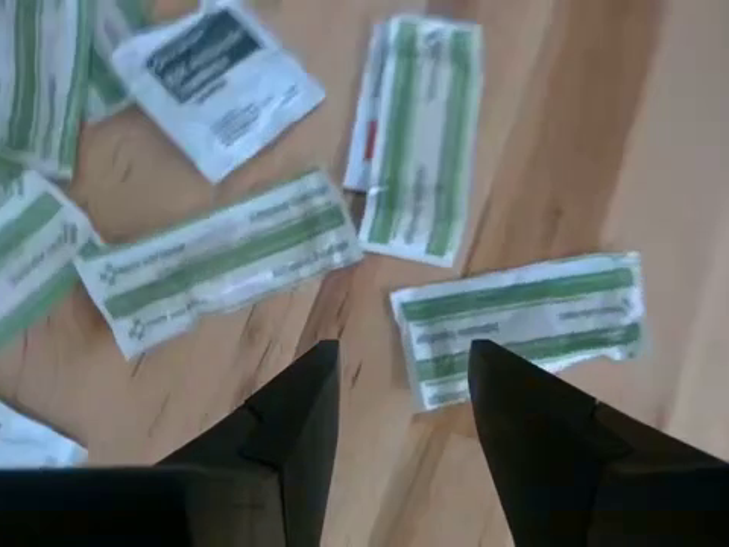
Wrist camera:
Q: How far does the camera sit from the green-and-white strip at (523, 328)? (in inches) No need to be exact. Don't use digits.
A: Seven inches
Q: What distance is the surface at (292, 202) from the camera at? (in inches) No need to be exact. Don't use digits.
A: Seven inches
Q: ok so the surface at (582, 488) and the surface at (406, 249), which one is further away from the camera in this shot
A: The surface at (406, 249)
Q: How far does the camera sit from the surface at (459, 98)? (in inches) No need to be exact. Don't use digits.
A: Seven inches
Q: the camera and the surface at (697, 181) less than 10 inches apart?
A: Yes
